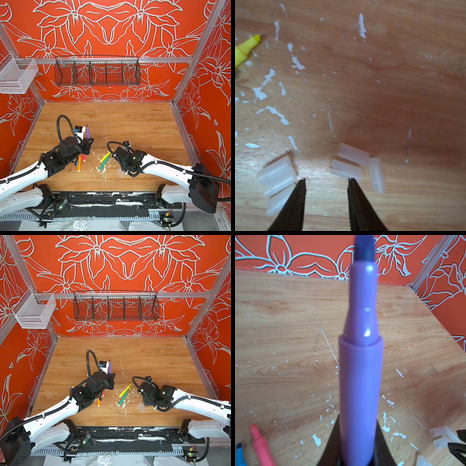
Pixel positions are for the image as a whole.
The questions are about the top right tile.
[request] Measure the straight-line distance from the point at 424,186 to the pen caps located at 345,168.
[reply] 11.0 centimeters.
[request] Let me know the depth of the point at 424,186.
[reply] 19.2 centimeters.
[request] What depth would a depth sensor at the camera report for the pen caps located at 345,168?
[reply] 16.0 centimeters.
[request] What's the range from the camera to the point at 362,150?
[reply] 16.9 centimeters.
